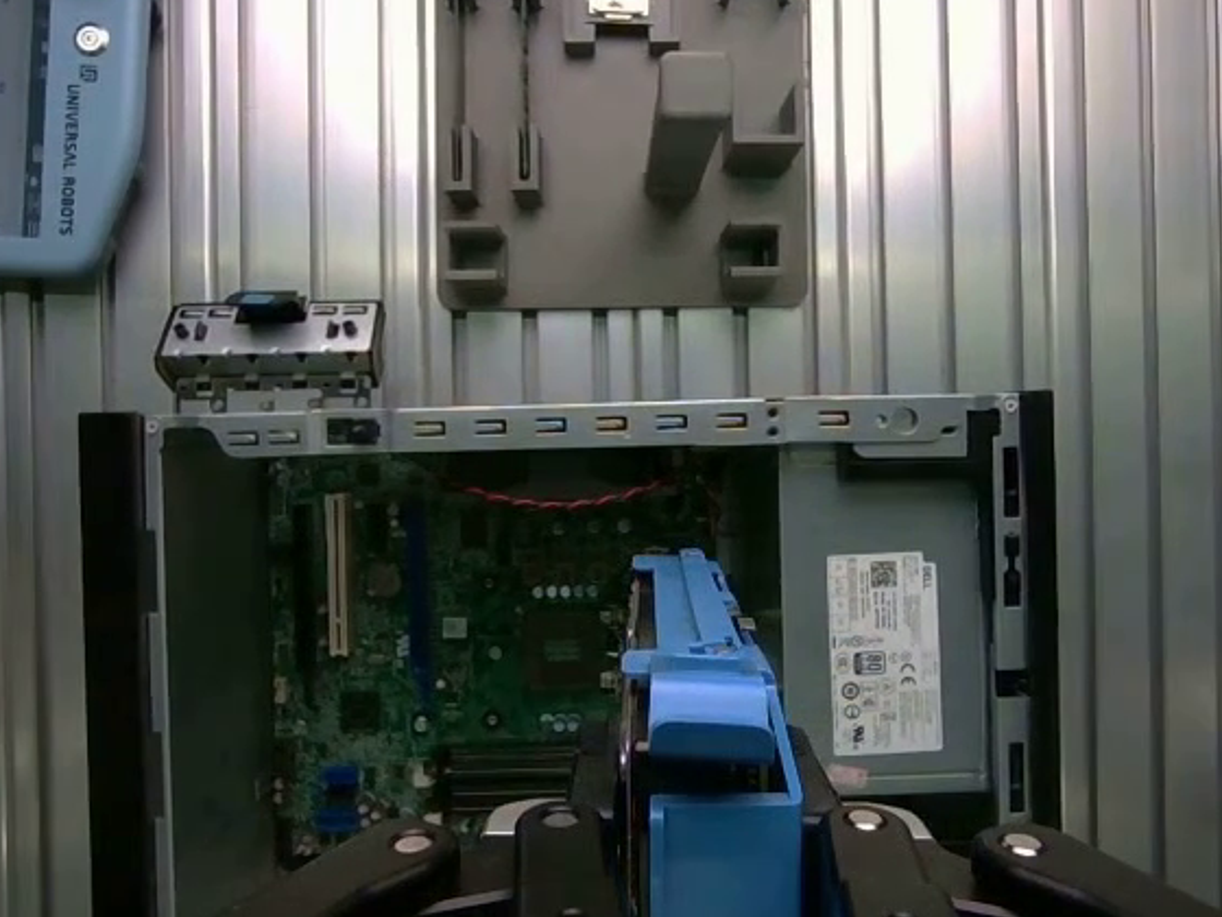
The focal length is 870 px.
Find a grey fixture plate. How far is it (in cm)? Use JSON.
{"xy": [616, 114], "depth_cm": 47.9}
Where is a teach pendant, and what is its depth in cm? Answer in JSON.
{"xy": [36, 92], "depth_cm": 45.0}
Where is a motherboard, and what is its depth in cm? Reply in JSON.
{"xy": [494, 636], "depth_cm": 46.9}
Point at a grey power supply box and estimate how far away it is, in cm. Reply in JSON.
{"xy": [889, 649], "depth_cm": 33.1}
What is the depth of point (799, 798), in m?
0.116
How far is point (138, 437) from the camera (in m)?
0.314
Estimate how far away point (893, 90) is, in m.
0.491
